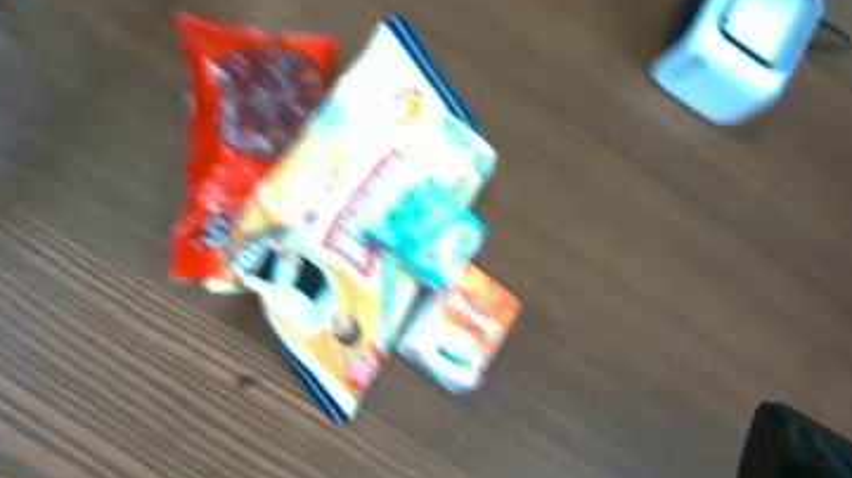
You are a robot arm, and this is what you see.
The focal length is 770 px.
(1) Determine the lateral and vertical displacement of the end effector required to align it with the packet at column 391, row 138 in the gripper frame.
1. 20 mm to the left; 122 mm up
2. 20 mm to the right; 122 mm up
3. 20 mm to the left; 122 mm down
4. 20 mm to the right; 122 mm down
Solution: 4
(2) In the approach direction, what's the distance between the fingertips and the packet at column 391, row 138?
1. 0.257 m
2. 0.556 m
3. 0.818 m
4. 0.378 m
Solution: 4
